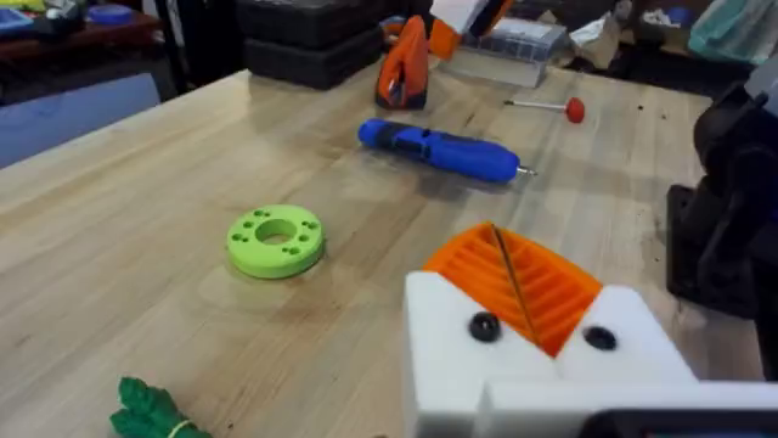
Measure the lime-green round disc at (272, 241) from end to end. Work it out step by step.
Real size ≈ 8.6 cm
Edges: (227, 241), (323, 241)
Apparent size = 323 - 227 = 96 px
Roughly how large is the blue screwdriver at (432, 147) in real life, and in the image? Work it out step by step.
Real size ≈ 22.9 cm
Edges: (359, 129), (536, 173)
Apparent size = sqrt((536 - 359)^2 + (173 - 129)^2) = 182 px
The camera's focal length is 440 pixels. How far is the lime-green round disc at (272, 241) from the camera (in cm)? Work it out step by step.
Distance from the camera = focal length * real size / apparent size = 440 * 8.6 / 96 = 39.4 cm
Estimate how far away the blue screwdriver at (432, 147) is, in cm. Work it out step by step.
Distance from the camera = focal length * real size / apparent size = 440 * 22.9 / 182 = 55.4 cm
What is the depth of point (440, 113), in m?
0.691
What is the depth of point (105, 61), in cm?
145.6
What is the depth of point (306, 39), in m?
0.698
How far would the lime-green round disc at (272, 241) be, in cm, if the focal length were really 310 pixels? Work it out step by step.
Distance from the camera = focal length * real size / apparent size = 310 * 8.6 / 96 = 27.8 cm
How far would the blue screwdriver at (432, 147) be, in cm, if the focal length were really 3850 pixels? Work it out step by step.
Distance from the camera = focal length * real size / apparent size = 3850 * 22.9 / 182 = 484.4 cm
